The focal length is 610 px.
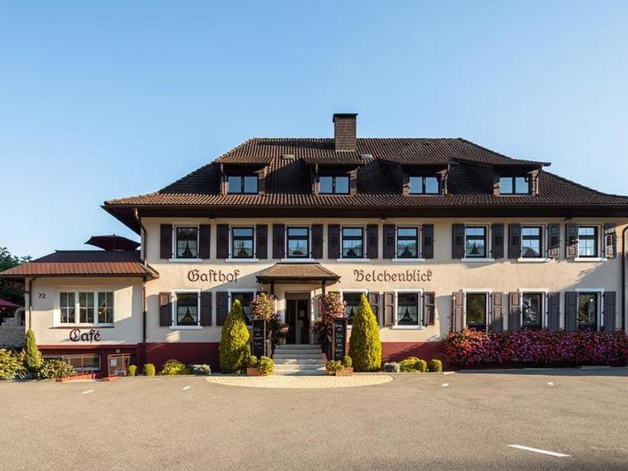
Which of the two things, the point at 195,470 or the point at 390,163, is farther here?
the point at 390,163

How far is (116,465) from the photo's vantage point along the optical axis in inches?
345

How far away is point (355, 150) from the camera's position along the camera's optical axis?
27642 mm

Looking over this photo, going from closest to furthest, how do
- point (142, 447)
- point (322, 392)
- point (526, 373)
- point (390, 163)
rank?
point (142, 447) < point (322, 392) < point (526, 373) < point (390, 163)

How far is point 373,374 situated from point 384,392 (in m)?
4.72

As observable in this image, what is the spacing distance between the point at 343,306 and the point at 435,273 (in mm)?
4051

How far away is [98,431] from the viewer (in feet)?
37.0

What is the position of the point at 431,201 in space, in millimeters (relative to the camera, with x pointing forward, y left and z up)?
(23767, -4578, 1339)

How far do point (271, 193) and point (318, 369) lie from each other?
24.0 feet

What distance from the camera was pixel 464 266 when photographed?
2396 cm

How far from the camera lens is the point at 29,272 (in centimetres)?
2229

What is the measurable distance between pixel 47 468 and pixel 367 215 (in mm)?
16792

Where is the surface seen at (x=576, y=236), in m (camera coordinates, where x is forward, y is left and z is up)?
(24.07, -10.34, -0.05)

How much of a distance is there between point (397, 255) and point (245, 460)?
1591 cm

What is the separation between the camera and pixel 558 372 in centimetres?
2140

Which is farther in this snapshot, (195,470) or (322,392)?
(322,392)

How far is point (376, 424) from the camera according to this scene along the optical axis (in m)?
11.8

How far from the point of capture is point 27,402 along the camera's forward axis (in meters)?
15.3

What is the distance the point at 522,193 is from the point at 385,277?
6553 mm

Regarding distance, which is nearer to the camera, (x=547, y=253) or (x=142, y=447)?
(x=142, y=447)

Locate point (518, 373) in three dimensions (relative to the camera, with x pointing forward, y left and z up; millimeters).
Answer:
(21171, -7075, -4791)

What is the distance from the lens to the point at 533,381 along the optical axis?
61.2 ft

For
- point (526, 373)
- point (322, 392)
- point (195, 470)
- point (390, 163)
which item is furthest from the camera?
point (390, 163)
